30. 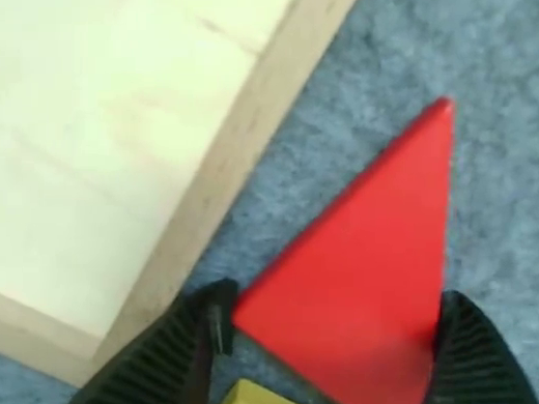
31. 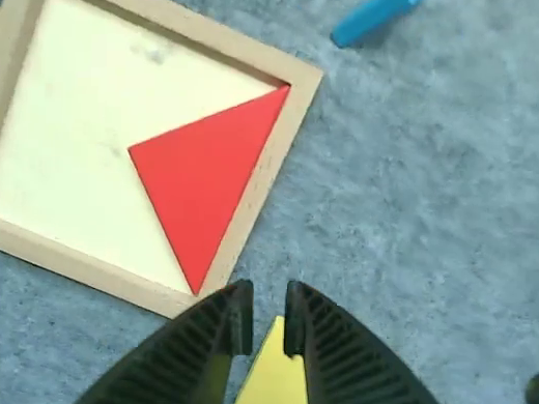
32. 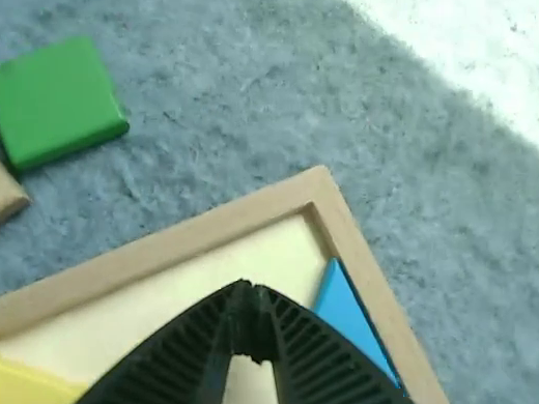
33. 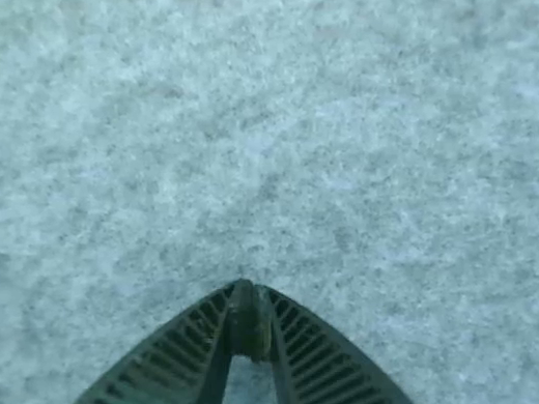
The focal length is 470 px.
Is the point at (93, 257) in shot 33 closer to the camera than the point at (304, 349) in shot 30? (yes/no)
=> no
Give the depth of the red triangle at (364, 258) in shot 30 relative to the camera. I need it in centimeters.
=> approximately 9.6 centimeters
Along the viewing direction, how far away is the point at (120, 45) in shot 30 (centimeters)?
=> approximately 8.5 centimeters
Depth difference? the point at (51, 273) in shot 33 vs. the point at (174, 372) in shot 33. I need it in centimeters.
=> approximately 4.2 centimeters
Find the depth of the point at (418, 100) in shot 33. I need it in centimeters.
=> approximately 13.2 centimeters
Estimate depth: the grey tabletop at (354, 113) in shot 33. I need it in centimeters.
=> approximately 13.3 centimeters
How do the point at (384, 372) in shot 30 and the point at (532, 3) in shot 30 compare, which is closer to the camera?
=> the point at (532, 3) in shot 30
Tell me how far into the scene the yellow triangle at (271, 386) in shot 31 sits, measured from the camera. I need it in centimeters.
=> approximately 20.5 centimeters
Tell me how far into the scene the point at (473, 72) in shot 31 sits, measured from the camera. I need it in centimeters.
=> approximately 17.8 centimeters
